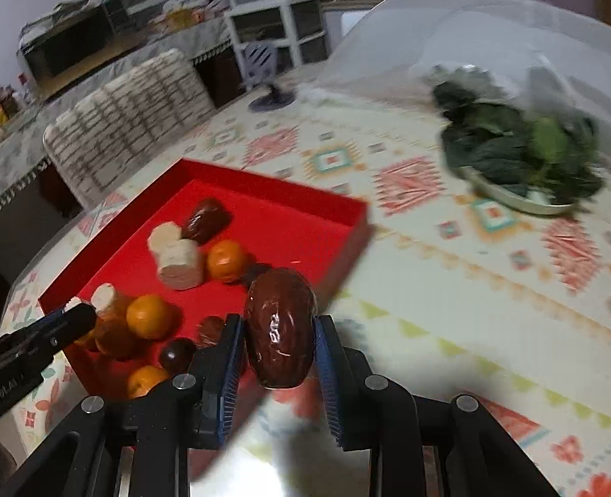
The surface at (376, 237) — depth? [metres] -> 0.252
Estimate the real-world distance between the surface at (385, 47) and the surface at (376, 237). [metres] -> 0.334
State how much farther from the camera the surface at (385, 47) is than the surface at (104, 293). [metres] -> 0.175
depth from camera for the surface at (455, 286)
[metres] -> 0.209
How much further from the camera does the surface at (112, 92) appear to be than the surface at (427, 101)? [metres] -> 0.117
